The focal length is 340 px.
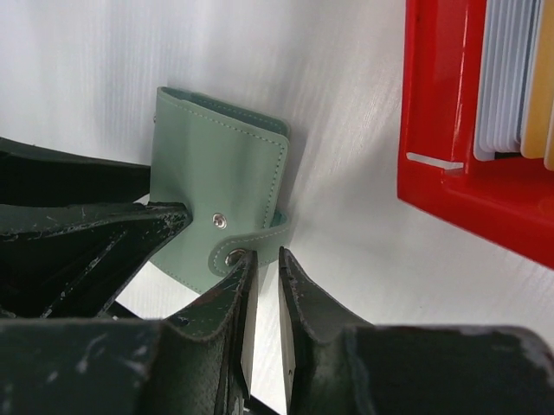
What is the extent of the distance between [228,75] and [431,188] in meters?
0.112

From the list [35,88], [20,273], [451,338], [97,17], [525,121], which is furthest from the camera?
[35,88]

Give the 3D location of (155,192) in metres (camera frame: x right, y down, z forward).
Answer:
(-0.068, -0.010, 0.190)

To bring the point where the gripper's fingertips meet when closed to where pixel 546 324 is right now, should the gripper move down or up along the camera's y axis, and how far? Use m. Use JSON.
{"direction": "down", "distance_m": 0.024}

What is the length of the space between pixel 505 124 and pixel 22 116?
0.997 ft

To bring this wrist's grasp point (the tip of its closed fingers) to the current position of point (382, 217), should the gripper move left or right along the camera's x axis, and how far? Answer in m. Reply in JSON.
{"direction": "right", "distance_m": 0.050}

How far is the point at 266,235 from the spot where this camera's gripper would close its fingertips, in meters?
0.011

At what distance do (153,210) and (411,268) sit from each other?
0.123 m

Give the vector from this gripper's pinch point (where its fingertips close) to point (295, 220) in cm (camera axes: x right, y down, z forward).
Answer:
(1.3, -1.5, 2.0)

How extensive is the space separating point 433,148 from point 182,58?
5.30 inches

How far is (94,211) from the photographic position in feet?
0.472

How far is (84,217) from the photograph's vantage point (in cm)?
13.8

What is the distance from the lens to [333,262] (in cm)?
16.6

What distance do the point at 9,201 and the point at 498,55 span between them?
194 millimetres

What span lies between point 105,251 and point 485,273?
16.3 cm

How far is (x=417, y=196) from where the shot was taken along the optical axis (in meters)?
0.102

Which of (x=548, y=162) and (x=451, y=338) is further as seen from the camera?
(x=548, y=162)

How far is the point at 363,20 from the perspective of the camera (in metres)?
0.129

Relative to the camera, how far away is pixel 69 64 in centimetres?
21.3

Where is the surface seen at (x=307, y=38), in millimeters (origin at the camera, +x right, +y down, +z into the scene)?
(13, -72, 141)

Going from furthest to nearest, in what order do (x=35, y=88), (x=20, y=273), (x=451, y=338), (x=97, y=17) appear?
1. (x=35, y=88)
2. (x=97, y=17)
3. (x=20, y=273)
4. (x=451, y=338)

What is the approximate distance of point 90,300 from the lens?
0.158 meters

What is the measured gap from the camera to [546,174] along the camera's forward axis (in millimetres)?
83

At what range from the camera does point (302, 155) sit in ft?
0.517

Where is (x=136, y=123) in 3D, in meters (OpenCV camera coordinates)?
(-0.084, -0.052, 0.201)

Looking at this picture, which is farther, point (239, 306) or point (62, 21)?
point (62, 21)

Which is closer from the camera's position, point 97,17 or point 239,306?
point 239,306
